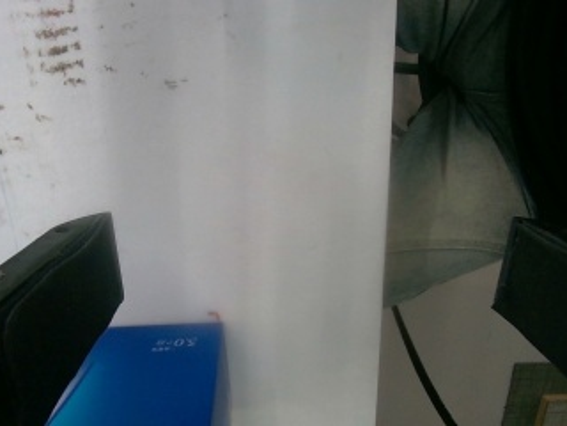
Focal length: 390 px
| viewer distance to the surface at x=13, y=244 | 29 centimeters. |
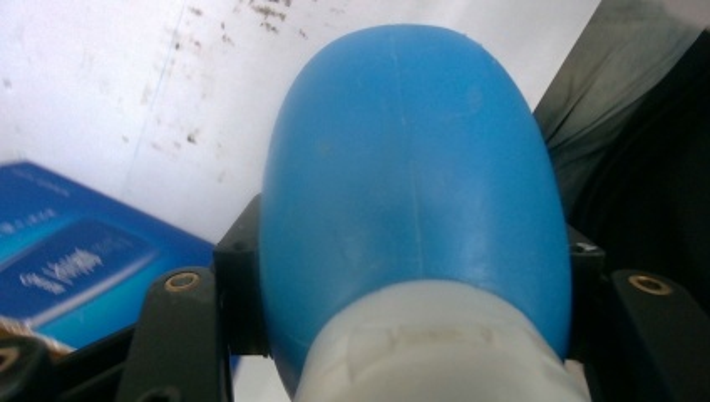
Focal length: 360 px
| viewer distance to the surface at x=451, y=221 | 7 centimeters. |
